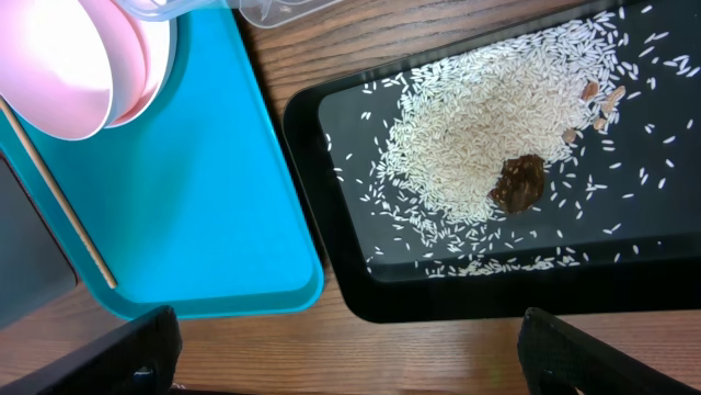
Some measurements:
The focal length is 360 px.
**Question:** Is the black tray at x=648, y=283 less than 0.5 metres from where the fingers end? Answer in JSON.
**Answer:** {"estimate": true}

